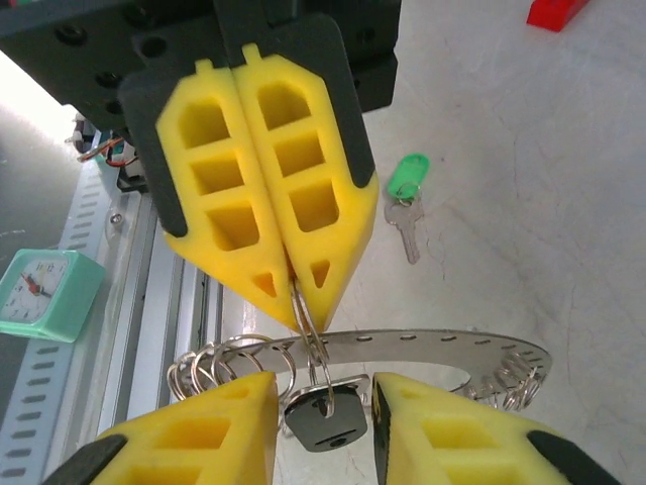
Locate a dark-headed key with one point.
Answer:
(325, 418)

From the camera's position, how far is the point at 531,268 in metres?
0.254

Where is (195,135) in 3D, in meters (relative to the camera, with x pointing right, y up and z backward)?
(-0.029, 0.025, -0.092)

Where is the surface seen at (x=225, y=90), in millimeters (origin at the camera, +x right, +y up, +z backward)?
(-21, 34, -88)

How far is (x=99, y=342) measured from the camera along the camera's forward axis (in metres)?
0.282

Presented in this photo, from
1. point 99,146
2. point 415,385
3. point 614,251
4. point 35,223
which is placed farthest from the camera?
point 99,146

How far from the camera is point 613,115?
301mm

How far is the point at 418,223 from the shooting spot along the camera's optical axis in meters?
0.284

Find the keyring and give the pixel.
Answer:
(424, 345)

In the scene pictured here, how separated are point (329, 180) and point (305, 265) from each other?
0.020 metres

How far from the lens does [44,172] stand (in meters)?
0.387

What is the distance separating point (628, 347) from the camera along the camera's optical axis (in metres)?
0.221

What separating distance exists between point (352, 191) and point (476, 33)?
0.372 meters

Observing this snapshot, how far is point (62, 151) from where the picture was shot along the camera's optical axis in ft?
1.307

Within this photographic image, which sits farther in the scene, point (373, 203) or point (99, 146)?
point (99, 146)

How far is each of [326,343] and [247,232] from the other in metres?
0.036

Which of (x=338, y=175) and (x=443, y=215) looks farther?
(x=443, y=215)

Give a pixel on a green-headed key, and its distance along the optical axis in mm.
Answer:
(406, 182), 297 mm

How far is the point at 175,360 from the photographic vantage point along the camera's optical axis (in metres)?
0.268

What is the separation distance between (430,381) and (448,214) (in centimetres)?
11.7
